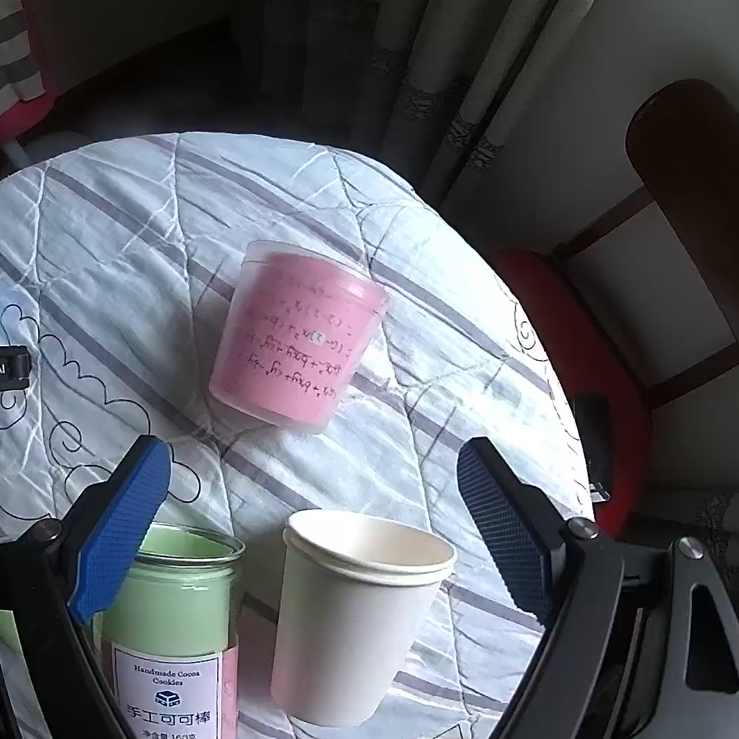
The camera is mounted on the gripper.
(1) Moving rightward in the image from the green-lidded cookie jar, is the gripper heading toward or away from the white paper cup at [359, 586]?
Solution: toward
(2) To stop the green-lidded cookie jar from being pushed sideways into the pink cup at [305, 314], which side of the green-lidded cookie jar should a stopper go on, left or right, as the camera sees it?
Solution: right
